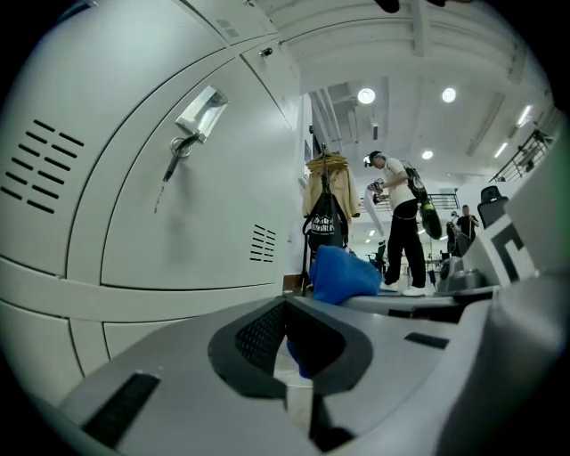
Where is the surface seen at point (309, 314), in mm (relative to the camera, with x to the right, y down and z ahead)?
(17, 55, 79)

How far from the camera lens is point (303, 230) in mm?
1101

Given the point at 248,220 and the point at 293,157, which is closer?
the point at 248,220

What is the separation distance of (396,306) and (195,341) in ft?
0.386

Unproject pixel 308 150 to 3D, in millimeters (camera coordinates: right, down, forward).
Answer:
(430, -1389, 2129)

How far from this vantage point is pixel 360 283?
93 mm

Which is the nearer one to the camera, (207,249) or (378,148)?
(207,249)

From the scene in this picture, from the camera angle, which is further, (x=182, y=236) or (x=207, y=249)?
(x=207, y=249)

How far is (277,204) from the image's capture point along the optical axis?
285 mm

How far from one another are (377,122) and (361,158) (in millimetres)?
1852

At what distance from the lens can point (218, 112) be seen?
145mm

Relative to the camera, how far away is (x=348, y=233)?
1001mm

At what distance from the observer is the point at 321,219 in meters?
0.884

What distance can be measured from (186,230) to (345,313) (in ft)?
0.516

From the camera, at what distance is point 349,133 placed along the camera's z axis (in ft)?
13.570

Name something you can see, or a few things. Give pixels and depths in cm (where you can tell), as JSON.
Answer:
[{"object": "cloth", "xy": [343, 274], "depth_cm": 9.9}, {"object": "person", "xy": [402, 226]}]

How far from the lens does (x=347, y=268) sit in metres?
0.102

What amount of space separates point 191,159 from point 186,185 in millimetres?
31
